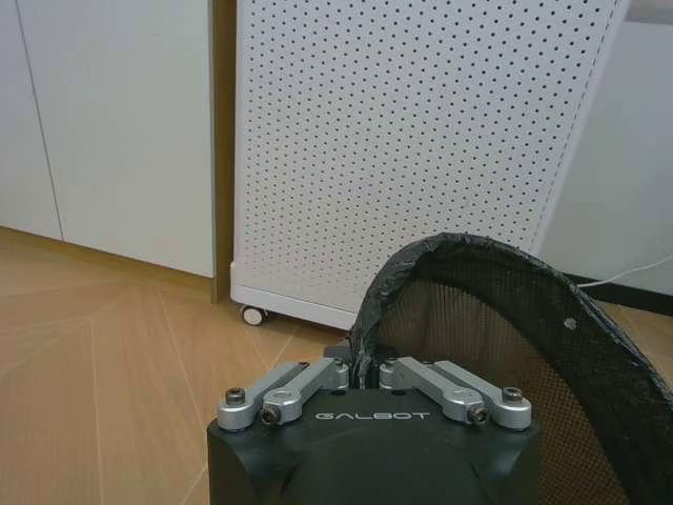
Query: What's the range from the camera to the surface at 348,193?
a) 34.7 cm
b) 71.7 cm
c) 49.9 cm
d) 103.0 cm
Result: b
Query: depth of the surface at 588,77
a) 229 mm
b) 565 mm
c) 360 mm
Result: b
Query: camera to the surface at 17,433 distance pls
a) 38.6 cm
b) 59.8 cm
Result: b
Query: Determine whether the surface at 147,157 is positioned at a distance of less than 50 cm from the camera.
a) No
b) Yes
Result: a
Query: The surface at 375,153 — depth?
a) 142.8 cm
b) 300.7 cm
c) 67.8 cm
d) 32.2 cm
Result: c
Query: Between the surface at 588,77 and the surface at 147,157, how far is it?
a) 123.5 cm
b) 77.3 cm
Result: b
